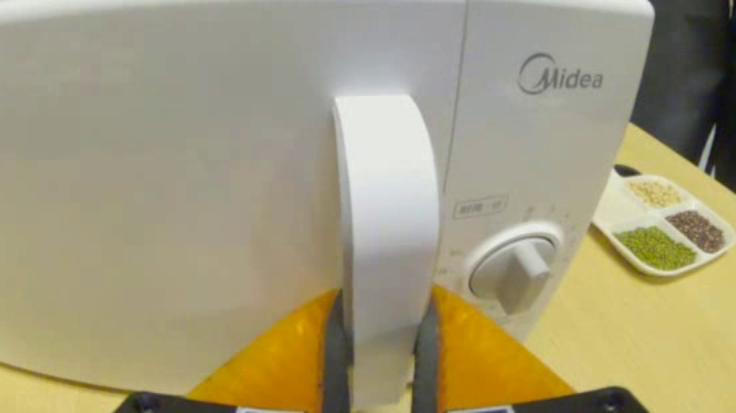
### Which is further into the scene, point (259, 211) or point (382, 117)?
point (259, 211)

### Between point (552, 211) and point (87, 239), which is nearer the lens?
point (87, 239)

### Assess if point (684, 5) is at a larger distance from the camera than point (103, 28).
yes

### How far is point (552, 211) located from point (103, 28)?
0.166 meters

### From the camera, how far is point (127, 221)?
0.121 meters

